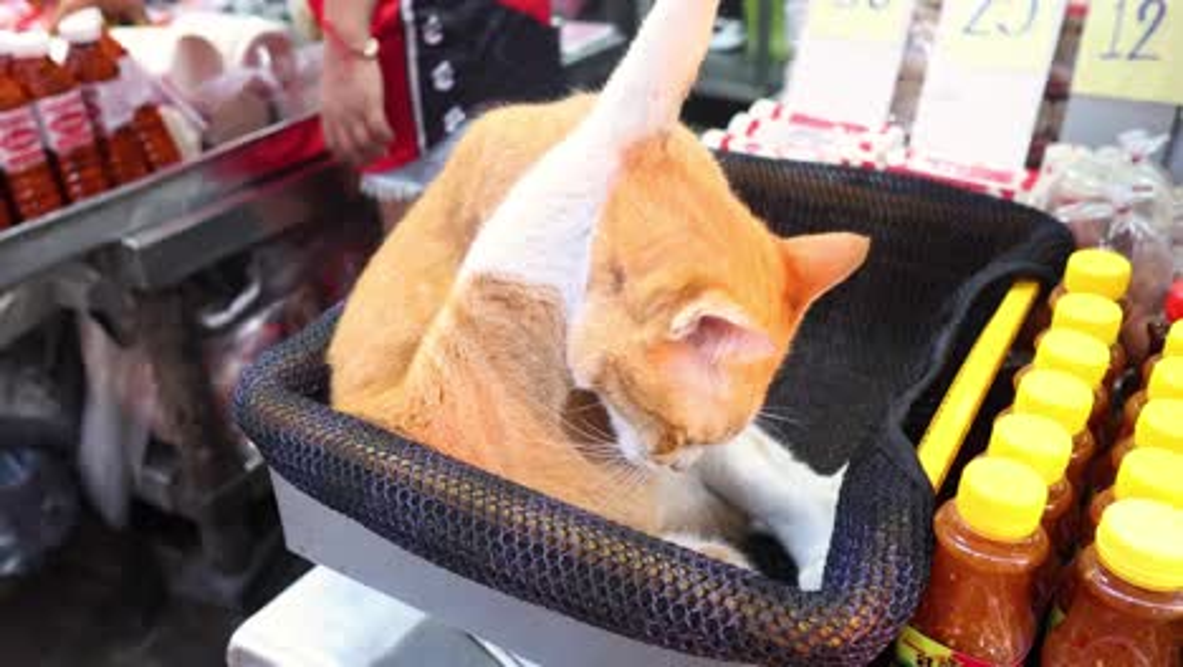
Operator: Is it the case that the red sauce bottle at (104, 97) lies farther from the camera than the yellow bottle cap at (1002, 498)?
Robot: Yes
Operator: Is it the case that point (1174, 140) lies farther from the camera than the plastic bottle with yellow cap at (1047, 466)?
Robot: Yes
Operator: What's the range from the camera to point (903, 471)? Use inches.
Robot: Approximately 28.9 in
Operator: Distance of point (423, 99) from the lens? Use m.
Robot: Approximately 1.367 m
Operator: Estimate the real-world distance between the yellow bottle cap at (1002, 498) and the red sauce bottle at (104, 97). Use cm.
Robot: Approximately 89.6 cm
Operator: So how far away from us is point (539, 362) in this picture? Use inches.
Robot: Approximately 30.8 in
